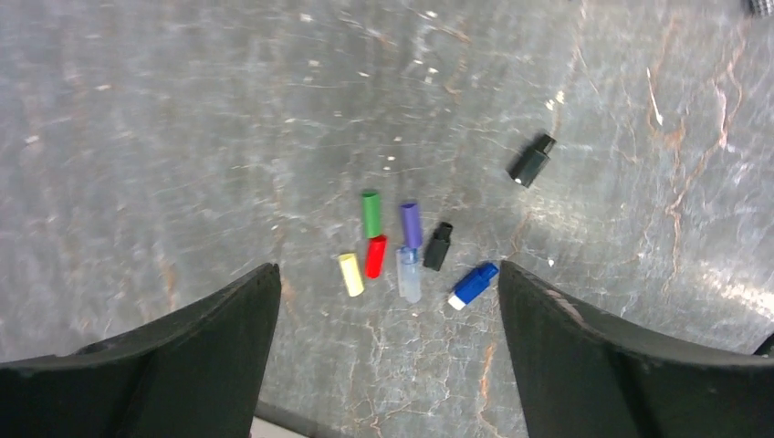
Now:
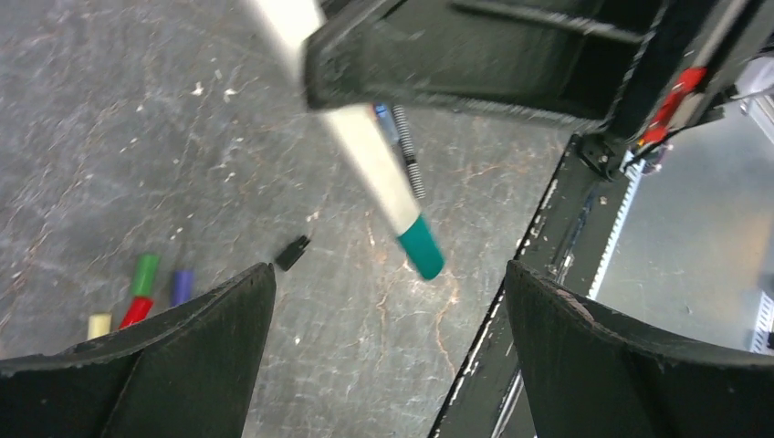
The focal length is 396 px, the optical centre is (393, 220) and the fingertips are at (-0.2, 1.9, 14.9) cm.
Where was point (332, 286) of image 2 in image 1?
[594, 192]
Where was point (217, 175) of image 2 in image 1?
[415, 77]
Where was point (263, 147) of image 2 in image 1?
[465, 14]
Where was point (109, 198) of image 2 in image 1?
[313, 140]
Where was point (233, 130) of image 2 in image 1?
[419, 3]
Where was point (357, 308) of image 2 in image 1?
[634, 217]
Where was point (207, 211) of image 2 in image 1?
[415, 128]
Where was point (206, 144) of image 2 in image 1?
[392, 37]
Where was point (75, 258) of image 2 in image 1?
[310, 206]
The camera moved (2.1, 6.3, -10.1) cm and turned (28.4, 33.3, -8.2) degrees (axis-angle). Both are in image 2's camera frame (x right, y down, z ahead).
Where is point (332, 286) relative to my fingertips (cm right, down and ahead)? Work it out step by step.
Same point in image 1: (594, 192)
Lens distortion: small
With the camera's turn undone = (594, 192) rotated by (-28.4, -33.3, 8.2) degrees = (339, 409)
Parallax in y = 409 - 286 = 123 px
Pixels from centre = 409 - 220 = 189 px
Depth = (focal length * move down - pixels from centre * move ahead) / parallax = (396 * 6.3 - 189 * (-10.1)) / 123 = (2494.8 - (-1908.9)) / 123 = 4403.7 / 123 = 35.8 cm
Right of the camera = (x - centre x) * depth / focal length = (332 - 393) * 35.8 / 396 = -5.5 cm
Down from the camera = (y - centre y) * depth / focal length = (286 - 220) * 35.8 / 396 = 6.0 cm
Offset = (right, down, depth) - fingertips = (-5.5, 6.0, 35.8) - (-0.2, 1.9, 14.9) = (-5.3, 4.1, 20.9) cm
If I closed now, would that point be between the fingertips? no
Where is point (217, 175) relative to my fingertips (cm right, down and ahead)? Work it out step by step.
Same point in image 1: (415, 77)
Lens distortion: small
With the camera's turn undone = (415, 77) rotated by (-28.4, -33.3, 8.2) degrees = (173, 266)
Parallax in y = 266 - 175 = 91 px
Pixels from centre = 266 - 220 = 46 px
Depth = (focal length * move down - pixels from centre * move ahead) / parallax = (396 * 6.3 - 46 * (-10.1)) / 91 = (2494.8 - (-464.6)) / 91 = 2959.4 / 91 = 32.5 cm
Right of the camera = (x - centre x) * depth / focal length = (217 - 393) * 32.5 / 396 = -14.4 cm
Down from the camera = (y - centre y) * depth / focal length = (175 - 220) * 32.5 / 396 = -3.7 cm
Offset = (right, down, depth) - fingertips = (-14.4, -3.7, 32.5) - (-0.2, 1.9, 14.9) = (-14.2, -5.6, 17.6) cm
If I closed now, would that point be between the fingertips? no
